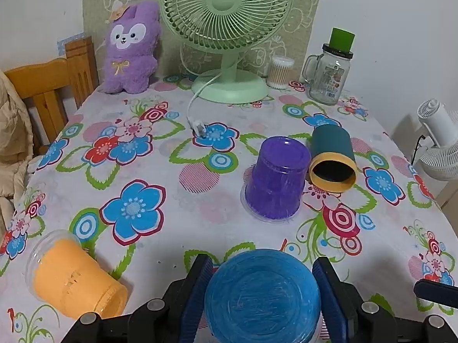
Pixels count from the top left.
Input: The purple plush toy and the small swab container: which is further from the camera?
Output: The small swab container.
Input: As seen in the photo, which lies farther from the camera: the purple cup at column 277, row 180 or the orange cup at column 72, row 278?
Output: The purple cup.
Input: What distance separates the orange cup at column 72, row 278 from the floral tablecloth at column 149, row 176, in centimetres?
Output: 18.6 centimetres.
Input: What's the camera depth reading for the white fan at column 451, row 145, in centimetres?
Output: 58.8 centimetres.
Input: Can you see whether the blue plastic cup at column 262, row 301 or the green fan at column 227, row 17 is farther from the camera?
Output: The green fan.
